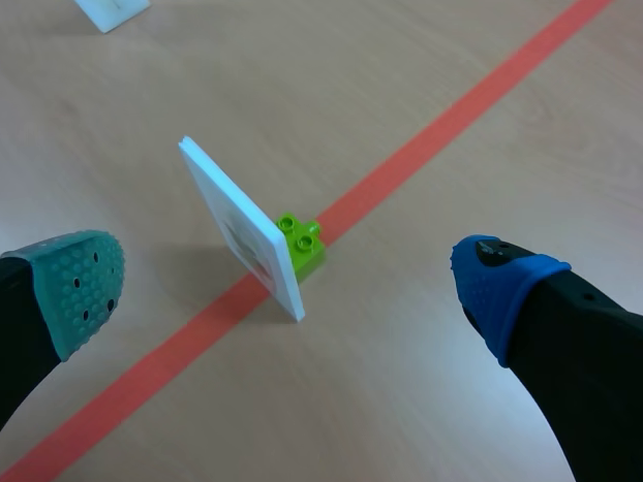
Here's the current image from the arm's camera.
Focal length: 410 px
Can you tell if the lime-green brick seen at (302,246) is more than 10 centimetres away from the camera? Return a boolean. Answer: True
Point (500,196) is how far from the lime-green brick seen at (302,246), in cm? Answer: Estimated: 13 centimetres.
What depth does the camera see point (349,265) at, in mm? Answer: Estimated at 246 millimetres.
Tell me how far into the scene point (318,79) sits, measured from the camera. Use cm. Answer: 31 centimetres from the camera.
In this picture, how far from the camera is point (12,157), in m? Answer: About 0.30 metres.
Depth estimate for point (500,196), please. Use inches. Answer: I'd estimate 10 inches.
